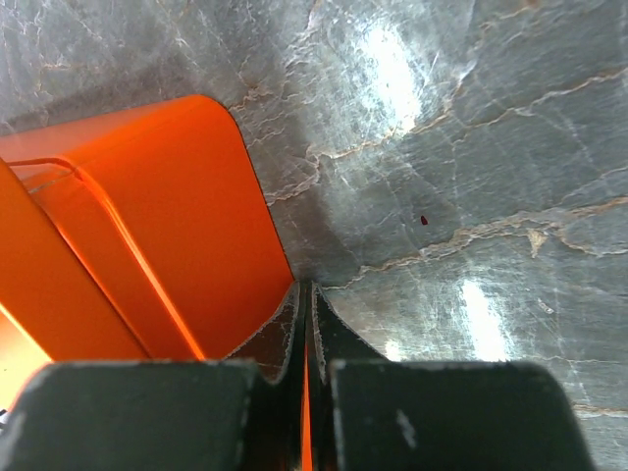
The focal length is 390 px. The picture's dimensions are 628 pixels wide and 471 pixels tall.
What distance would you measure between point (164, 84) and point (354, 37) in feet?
0.234

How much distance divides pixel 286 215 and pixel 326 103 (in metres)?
0.045

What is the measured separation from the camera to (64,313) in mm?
88

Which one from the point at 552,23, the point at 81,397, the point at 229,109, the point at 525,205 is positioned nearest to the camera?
the point at 81,397

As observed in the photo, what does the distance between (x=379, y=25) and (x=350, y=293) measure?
0.294 feet

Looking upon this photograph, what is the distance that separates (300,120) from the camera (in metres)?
0.110

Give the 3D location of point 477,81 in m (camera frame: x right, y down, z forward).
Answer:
(0.036, -0.034, 0.083)

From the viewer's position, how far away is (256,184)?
0.133 metres

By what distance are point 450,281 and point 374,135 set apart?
0.165ft

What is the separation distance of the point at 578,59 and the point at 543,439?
72mm

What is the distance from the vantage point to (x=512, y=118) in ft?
0.273

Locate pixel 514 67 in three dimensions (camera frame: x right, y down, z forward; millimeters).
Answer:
(41, -35, 78)

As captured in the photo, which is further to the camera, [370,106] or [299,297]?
[299,297]

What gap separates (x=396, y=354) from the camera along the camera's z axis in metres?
0.150

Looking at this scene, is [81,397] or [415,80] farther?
[415,80]

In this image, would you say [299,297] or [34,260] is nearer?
[34,260]

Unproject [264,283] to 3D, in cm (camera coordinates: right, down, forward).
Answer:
(-1.7, 1.7, 14.0)

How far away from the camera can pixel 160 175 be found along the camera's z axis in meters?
0.104

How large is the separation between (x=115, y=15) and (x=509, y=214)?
133 mm

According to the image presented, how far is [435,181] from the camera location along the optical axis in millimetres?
101

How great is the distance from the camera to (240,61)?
0.357ft

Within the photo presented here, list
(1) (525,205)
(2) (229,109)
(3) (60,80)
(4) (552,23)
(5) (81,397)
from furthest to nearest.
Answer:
(3) (60,80) → (2) (229,109) → (1) (525,205) → (4) (552,23) → (5) (81,397)

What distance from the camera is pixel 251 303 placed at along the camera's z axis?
0.446ft
